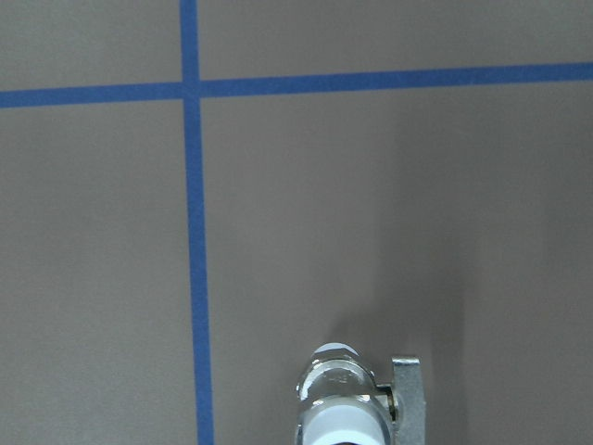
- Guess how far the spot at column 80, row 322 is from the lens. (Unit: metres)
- 0.263 metres
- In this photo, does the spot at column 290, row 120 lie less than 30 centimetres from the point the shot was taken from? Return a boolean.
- True
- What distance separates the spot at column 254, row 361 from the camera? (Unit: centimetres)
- 25.9 centimetres
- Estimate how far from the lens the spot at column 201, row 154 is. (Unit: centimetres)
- 25.2 centimetres
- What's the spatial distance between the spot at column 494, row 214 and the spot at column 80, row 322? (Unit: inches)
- 10.0 inches
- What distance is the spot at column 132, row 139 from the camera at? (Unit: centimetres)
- 25.3 centimetres
